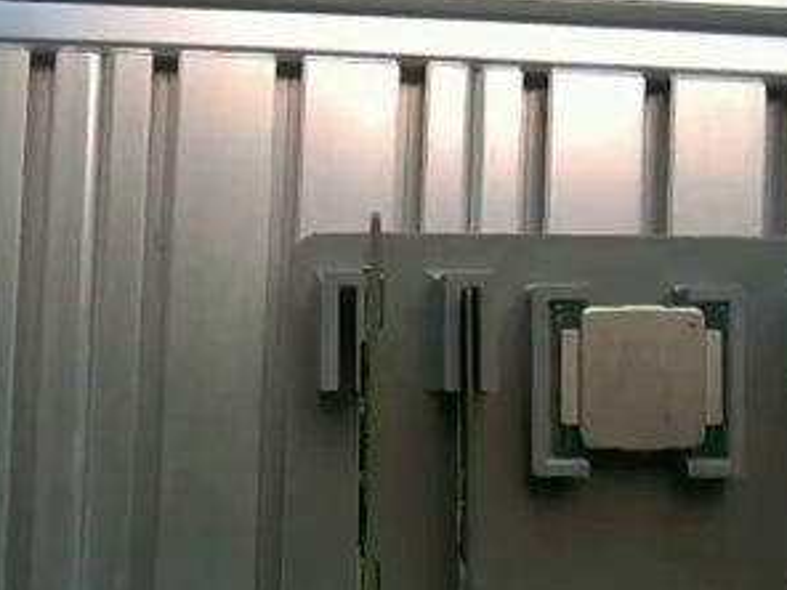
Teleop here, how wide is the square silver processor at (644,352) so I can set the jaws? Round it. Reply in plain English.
Maybe 4 cm.
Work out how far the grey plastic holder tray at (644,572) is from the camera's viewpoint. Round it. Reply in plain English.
That's 33 cm.
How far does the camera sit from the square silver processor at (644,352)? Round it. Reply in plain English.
It's about 32 cm away.
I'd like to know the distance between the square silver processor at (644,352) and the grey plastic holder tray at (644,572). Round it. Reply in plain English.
~7 cm
